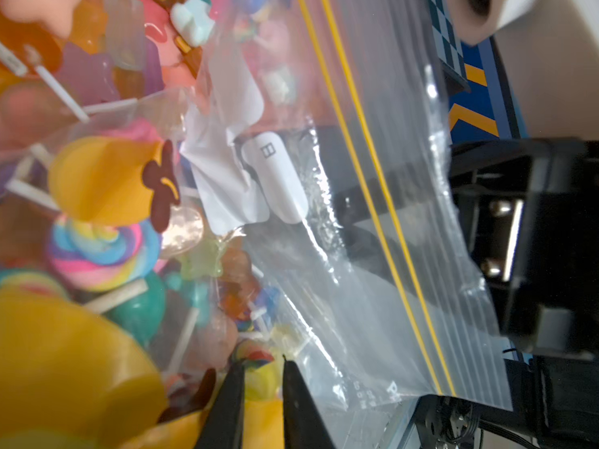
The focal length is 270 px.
So how far away from us is the swirl lollipop at pixel (x=104, y=247) in this picture?
6.4 centimetres
Seen from the camera, which is farther off, the spot at (x=479, y=86) or the spot at (x=442, y=432)?
The spot at (x=479, y=86)
When you look at this picture and think about how far things are from the camera, which would you say is nearer, the spot at (x=552, y=74) or the spot at (x=213, y=446)?
The spot at (x=213, y=446)
How far does the camera sit from the spot at (x=84, y=99)?
8.6 centimetres
which is deeper the spot at (x=53, y=18) or the spot at (x=478, y=36)
The spot at (x=478, y=36)
For the log: distance between the spot at (x=552, y=74) and the swirl lollipop at pixel (x=104, y=247)?
16.2 centimetres
How far do you reckon the spot at (x=213, y=446) is from the spot at (x=53, y=18)?
11.9 centimetres
